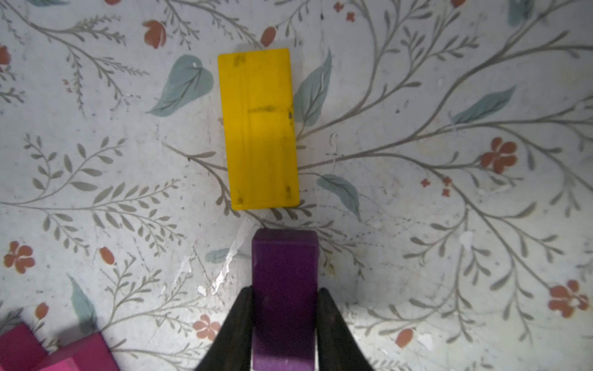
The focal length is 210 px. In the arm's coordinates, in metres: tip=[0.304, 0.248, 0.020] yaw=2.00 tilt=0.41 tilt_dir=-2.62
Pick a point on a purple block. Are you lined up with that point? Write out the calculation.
Purple block: at (285, 253)
Where the gripper would land: (288, 300)
Offset right in the image ≈ -0.002 m
Offset up in the image ≈ 0.023 m
Image right, in the arm's axes = (cos(yaw), sin(yaw)) = (cos(2.00), sin(2.00)) = (-0.416, 0.909)
Image up, in the arm's axes = (-sin(yaw), cos(yaw)) = (-0.909, -0.416)
Move = offset right · image right + offset up · image up = -0.002 · (-0.416, 0.909) + 0.023 · (-0.909, -0.416) = (-0.020, -0.011) m
New position = tip + move = (0.304, 0.248) + (-0.020, -0.011) = (0.284, 0.237) m
Length of the move = √((-0.020)² + (-0.011)²) = 0.023 m
Lined up (within 0.02 m)? 0.023 ≥ 0.02, so no
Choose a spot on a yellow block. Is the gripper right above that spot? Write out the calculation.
Yellow block: at (256, 88)
Where the gripper would land: (288, 300)
Offset right in the image ≈ -0.013 m
Offset up in the image ≈ 0.086 m
Image right, in the arm's axes = (cos(yaw), sin(yaw)) = (cos(2.00), sin(2.00)) = (-0.416, 0.909)
Image up, in the arm's axes = (-sin(yaw), cos(yaw)) = (-0.909, -0.416)
Move = offset right · image right + offset up · image up = -0.013 · (-0.416, 0.909) + 0.086 · (-0.909, -0.416) = (-0.073, -0.048) m
New position = tip + move = (0.304, 0.248) + (-0.073, -0.048) = (0.231, 0.200) m
Length of the move = √((-0.073)² + (-0.048)²) = 0.087 m
Lined up (within 0.02 m)? 0.087 ≥ 0.02, so no
